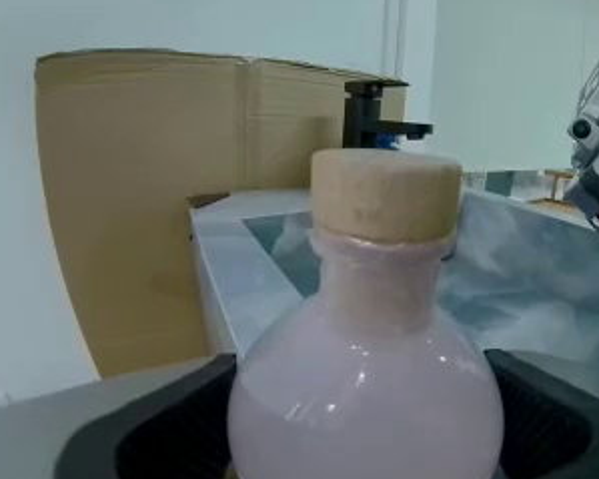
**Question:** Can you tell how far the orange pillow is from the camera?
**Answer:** No orange pillow in view

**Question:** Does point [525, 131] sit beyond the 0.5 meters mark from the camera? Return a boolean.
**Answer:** True

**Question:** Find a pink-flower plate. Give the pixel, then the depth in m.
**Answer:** No pink-flower plate visible

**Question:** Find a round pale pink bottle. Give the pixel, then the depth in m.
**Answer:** [365, 403], 0.067 meters

